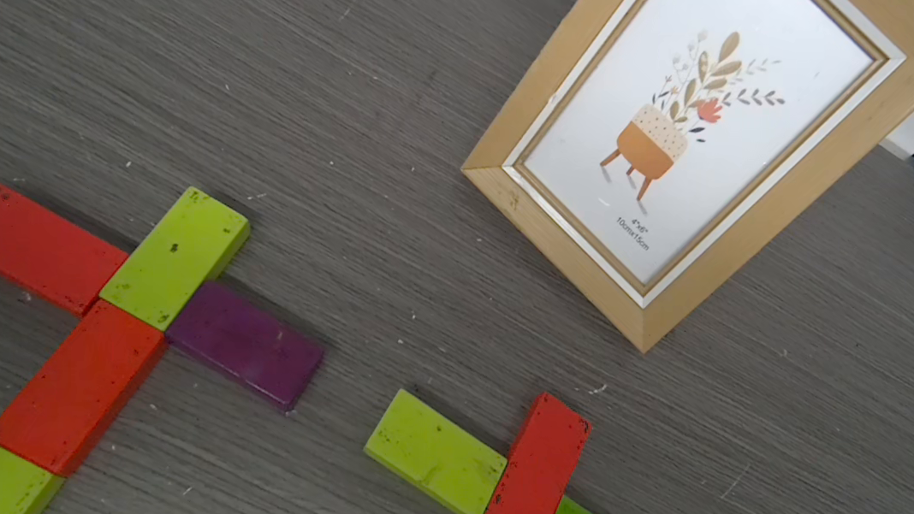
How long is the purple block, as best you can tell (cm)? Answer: Approximately 6.0 cm
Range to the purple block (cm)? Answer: Approximately 24.7 cm
